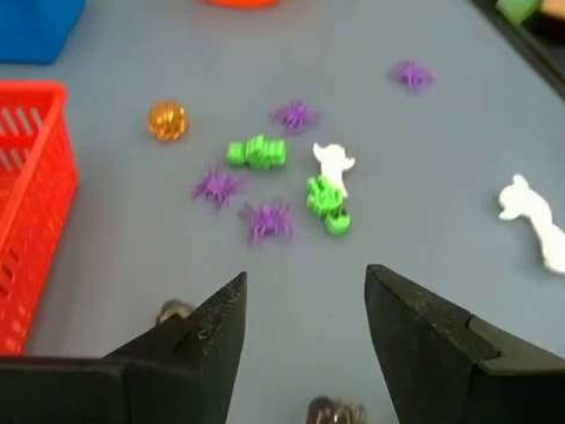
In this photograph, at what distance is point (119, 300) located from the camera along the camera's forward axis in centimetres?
17.7

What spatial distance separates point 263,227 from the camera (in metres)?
0.202

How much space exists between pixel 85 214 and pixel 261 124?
0.396 ft

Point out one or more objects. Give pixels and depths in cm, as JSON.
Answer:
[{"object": "orange ball", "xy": [165, 120], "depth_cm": 22.9}]

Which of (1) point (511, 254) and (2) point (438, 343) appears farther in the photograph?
(1) point (511, 254)

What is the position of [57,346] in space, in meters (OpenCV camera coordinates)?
(-0.101, 0.060, 0.163)

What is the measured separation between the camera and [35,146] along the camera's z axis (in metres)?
0.153

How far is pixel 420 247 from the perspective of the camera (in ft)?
0.675

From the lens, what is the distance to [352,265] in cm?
19.7

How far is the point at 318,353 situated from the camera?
0.559ft

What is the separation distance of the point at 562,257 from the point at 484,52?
187 mm

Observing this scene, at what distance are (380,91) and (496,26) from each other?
14.5 cm

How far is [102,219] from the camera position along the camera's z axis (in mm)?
200

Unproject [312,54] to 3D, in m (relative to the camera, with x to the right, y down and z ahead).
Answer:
(0.023, -0.121, 0.295)

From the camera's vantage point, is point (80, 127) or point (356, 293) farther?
point (80, 127)

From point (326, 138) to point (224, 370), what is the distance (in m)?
0.191

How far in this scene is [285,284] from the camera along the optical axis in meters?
0.188

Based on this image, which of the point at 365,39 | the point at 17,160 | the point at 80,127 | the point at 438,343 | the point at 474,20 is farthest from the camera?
the point at 474,20
